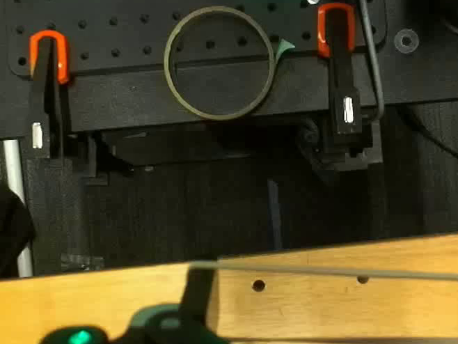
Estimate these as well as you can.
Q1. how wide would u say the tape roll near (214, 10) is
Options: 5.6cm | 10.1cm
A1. 10.1cm

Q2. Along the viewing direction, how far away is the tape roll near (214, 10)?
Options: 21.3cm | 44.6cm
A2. 44.6cm

